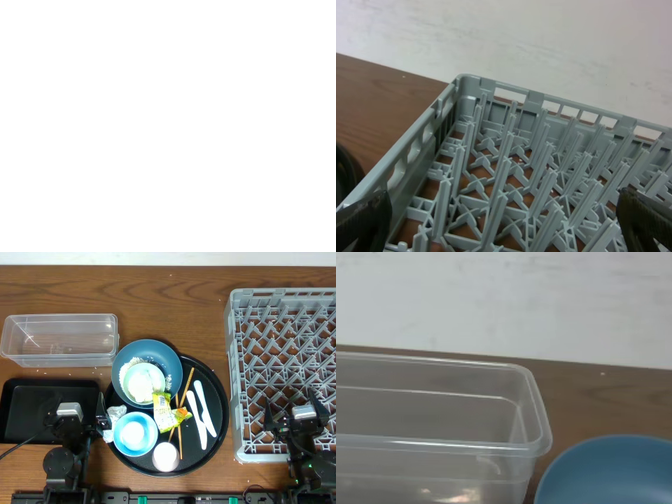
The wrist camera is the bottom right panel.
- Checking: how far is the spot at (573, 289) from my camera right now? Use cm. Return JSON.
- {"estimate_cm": 58.5}
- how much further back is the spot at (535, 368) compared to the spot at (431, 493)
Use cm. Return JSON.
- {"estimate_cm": 33.8}
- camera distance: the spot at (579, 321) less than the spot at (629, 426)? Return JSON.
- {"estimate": false}
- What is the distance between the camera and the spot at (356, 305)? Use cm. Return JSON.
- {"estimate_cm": 57.0}
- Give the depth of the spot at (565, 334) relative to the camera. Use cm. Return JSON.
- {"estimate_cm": 61.4}
